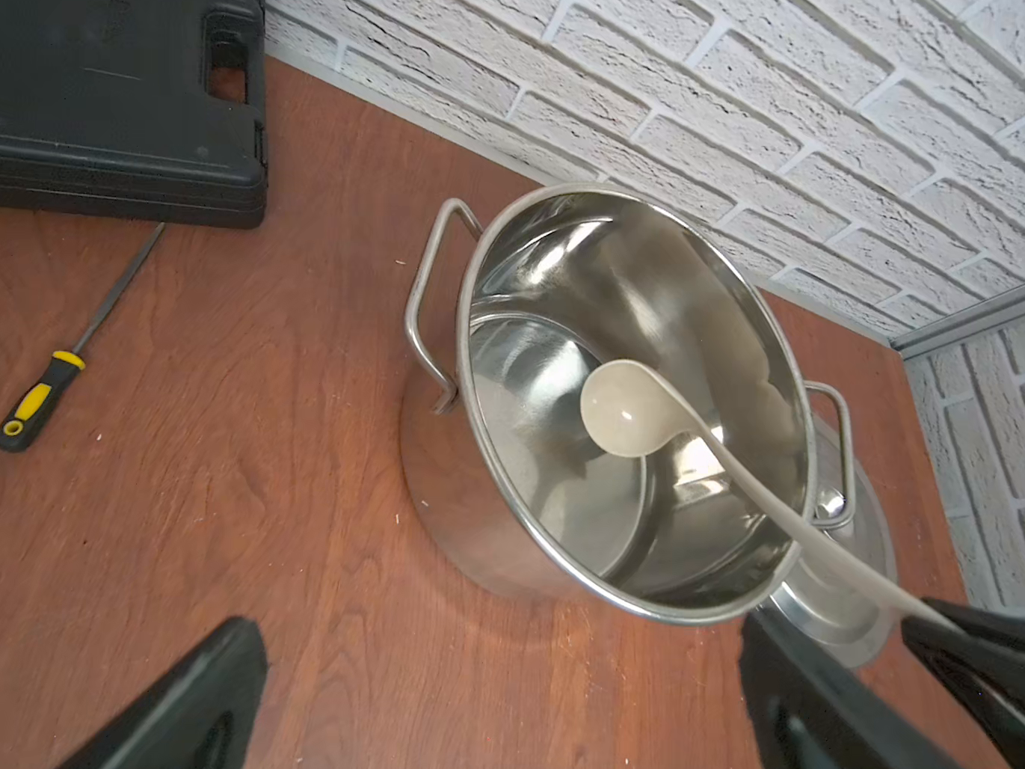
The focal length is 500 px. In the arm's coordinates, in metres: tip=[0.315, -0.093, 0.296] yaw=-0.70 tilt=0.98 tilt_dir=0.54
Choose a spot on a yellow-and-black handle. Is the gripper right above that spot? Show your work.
Yellow-and-black handle: at (39, 400)
Going straight down, the gripper lands at: (314, 605)
Gap right in the picture ≈ -0.177 m
Gap up in the picture ≈ 0.106 m
Picture right, in the arm's axes = (cos(yaw), sin(yaw)) = (cos(-0.70), sin(-0.70)) = (0.765, -0.644)
Picture up, in the arm's axes = (-sin(yaw), cos(yaw)) = (0.644, 0.765)
Move = gap right × picture right + gap up × picture up = -0.177 × (0.765, -0.644) + 0.106 × (0.644, 0.765) = (-0.067, 0.195) m
Target = tip + move = (0.315, -0.093) + (-0.067, 0.195) = (0.248, 0.102) m
Length of the move = √((-0.067)² + 0.195²) = 0.206 m
Lined up (within 0.02 m)? 0.206 ≥ 0.02, so no
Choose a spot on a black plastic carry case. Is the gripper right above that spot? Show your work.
Black plastic carry case: at (86, 59)
Going straight down, the gripper lands at: (314, 605)
Gap right in the picture ≈ -0.202 m
Gap up in the picture ≈ 0.314 m
Picture right, in the arm's axes = (cos(yaw), sin(yaw)) = (cos(-0.70), sin(-0.70)) = (0.765, -0.644)
Picture up, in the arm's axes = (-sin(yaw), cos(yaw)) = (0.644, 0.765)
Move = gap right × picture right + gap up × picture up = -0.202 × (0.765, -0.644) + 0.314 × (0.644, 0.765) = (0.048, 0.370) m
Target = tip + move = (0.315, -0.093) + (0.048, 0.370) = (0.363, 0.277) m
Length of the move = √(0.048² + 0.370²) = 0.373 m
Lined up (within 0.02 m)? 0.373 ≥ 0.02, so no
